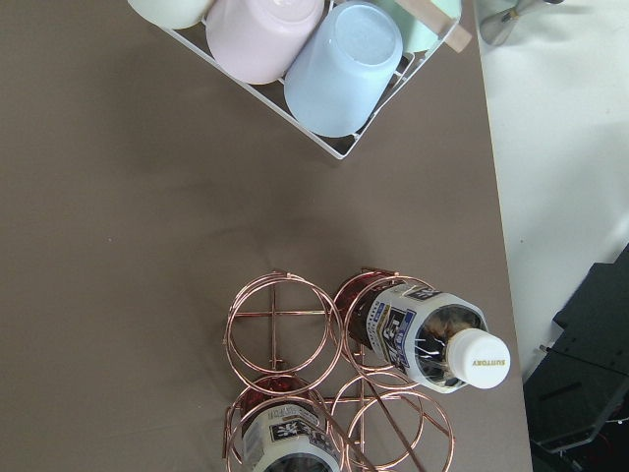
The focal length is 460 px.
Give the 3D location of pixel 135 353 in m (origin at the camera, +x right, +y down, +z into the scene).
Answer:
(-0.168, 0.107, 0.427)

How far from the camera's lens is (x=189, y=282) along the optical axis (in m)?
0.435

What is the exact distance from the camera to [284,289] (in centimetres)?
45.0

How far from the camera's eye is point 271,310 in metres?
0.448

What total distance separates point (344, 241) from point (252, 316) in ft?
0.385

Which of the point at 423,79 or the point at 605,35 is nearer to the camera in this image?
the point at 423,79

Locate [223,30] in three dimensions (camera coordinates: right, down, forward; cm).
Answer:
(-6.8, -15.4, 33.8)

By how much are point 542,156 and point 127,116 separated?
20.09 inches

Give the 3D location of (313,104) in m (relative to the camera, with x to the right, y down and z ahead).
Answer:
(-0.002, -0.105, 0.359)

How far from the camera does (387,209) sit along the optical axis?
1.535 ft

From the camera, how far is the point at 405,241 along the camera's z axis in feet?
1.544

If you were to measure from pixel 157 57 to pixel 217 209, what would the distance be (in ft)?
0.505

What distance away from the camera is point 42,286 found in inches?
16.30

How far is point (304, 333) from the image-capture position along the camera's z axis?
17.83 inches

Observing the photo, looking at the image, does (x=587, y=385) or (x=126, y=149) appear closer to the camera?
(x=126, y=149)

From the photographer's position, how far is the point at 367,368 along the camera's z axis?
1.509 ft

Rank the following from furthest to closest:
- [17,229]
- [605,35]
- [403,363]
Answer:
[605,35], [17,229], [403,363]

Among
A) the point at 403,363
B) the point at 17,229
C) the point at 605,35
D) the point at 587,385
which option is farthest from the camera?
the point at 605,35

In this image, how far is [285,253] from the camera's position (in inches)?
17.74

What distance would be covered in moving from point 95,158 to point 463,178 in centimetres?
36.3

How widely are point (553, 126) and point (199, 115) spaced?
18.35 inches

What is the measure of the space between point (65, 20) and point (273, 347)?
362 millimetres

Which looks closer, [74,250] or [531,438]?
[74,250]
